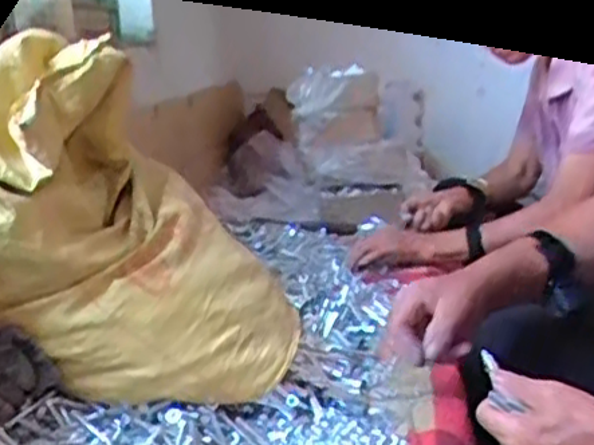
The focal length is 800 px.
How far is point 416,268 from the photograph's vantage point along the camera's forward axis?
4.917ft

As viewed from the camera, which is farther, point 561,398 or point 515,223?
point 515,223

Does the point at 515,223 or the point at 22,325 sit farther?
the point at 515,223

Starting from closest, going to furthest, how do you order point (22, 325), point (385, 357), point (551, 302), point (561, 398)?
point (561, 398), point (22, 325), point (551, 302), point (385, 357)

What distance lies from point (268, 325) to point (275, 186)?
1510mm

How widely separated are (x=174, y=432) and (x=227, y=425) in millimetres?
72

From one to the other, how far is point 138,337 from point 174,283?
7.1 centimetres

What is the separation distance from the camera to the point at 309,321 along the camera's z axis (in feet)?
3.776

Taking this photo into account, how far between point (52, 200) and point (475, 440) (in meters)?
0.491

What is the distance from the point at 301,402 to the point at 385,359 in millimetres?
242

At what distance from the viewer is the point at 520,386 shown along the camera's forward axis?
747 mm

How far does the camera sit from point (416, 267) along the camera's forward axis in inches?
59.36

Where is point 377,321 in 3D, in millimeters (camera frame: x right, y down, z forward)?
(121, 149, 1210)

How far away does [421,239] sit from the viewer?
151.8cm

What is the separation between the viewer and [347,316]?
3.948ft

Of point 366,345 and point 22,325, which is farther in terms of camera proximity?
point 366,345

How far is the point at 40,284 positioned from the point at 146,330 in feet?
0.370

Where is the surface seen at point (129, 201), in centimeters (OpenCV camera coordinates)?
(-19.8, -2.5, 93.6)

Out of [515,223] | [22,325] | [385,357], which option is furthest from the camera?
[515,223]

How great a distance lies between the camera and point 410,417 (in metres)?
0.900

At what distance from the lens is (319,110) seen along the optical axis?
214.6 centimetres

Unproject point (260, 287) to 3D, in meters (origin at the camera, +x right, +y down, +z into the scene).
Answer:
(-0.044, 0.079, 0.972)

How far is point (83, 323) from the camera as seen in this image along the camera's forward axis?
2.584ft
